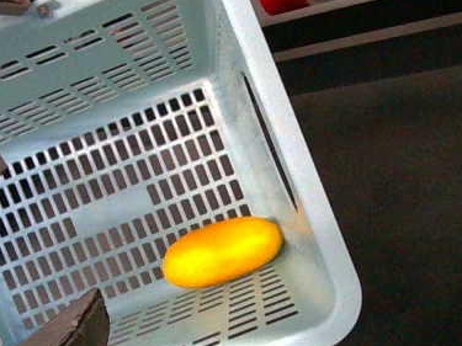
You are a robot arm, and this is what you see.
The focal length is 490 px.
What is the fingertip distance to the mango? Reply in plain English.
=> From the fingertips, the distance to the mango comes to 14.2 inches.
